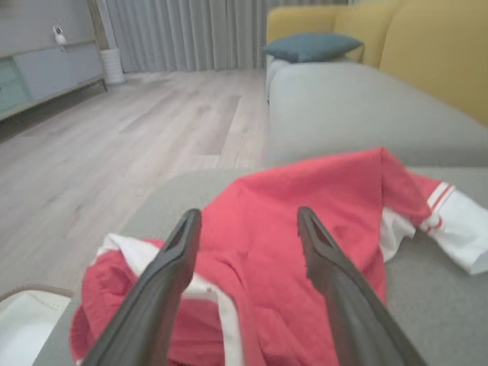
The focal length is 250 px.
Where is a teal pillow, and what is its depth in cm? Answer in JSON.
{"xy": [305, 47], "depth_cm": 145.5}
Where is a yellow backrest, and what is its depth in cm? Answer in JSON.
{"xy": [479, 51], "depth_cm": 69.9}
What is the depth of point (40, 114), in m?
2.032
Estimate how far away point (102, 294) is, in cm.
15.8
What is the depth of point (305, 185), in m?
0.275
